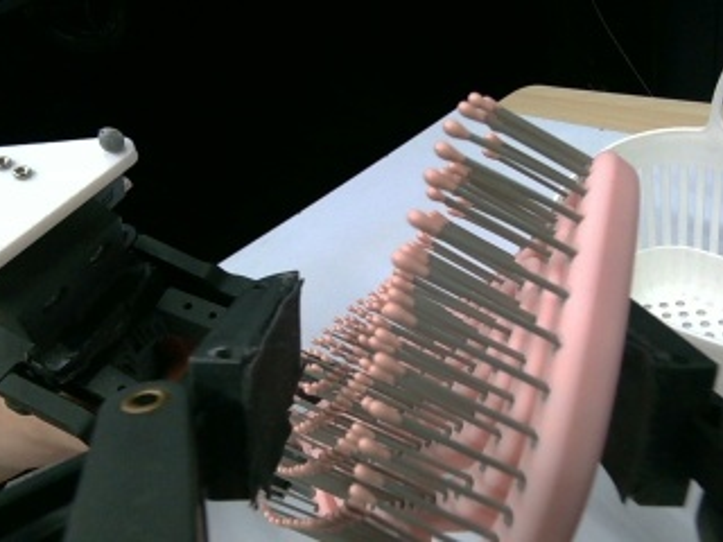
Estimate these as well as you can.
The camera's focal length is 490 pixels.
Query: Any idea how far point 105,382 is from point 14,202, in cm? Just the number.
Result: 6.4
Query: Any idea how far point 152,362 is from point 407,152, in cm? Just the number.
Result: 42.3
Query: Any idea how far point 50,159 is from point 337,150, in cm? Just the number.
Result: 102.1
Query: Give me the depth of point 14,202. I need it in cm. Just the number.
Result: 13.2
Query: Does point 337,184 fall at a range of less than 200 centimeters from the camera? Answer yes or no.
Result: yes
